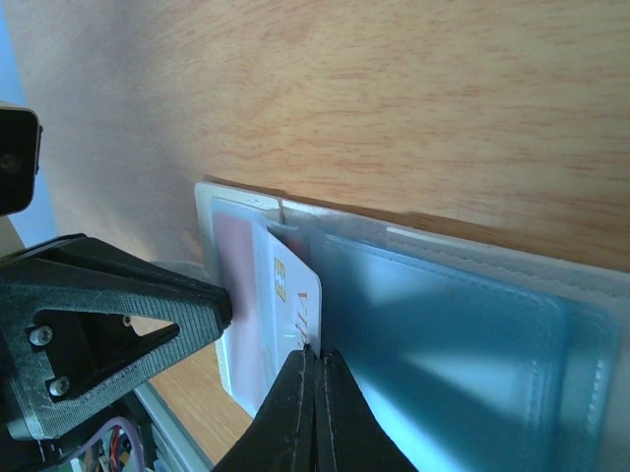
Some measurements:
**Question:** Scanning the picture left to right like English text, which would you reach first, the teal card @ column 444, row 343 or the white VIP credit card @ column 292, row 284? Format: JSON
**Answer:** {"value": "the white VIP credit card"}

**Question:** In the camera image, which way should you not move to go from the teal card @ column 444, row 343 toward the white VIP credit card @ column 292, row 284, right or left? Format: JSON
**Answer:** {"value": "right"}

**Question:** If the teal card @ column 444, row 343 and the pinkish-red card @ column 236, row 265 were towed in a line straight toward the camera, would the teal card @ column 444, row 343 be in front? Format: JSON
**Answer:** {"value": "yes"}

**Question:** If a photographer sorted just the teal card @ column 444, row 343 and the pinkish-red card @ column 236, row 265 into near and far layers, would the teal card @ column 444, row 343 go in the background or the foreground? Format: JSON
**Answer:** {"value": "the foreground"}

